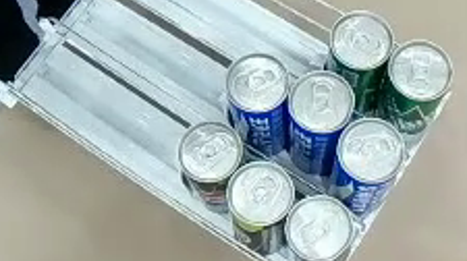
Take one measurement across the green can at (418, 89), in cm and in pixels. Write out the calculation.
True span ≈ 4.8 cm
Edges: (387, 72), (440, 101)
Span in the image = √((440 - 387)² + (101 - 72)²) = 60 px
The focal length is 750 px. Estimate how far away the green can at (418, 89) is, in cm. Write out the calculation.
Depth = focal length × true span / span in the image = 750 × 4.8 / 60 = 60.0 cm
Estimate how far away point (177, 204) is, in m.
0.689
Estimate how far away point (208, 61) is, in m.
0.742
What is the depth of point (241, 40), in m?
0.747
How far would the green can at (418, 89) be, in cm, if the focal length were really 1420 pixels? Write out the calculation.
Depth = focal length × true span / span in the image = 1420 × 4.8 / 60 = 113.6 cm
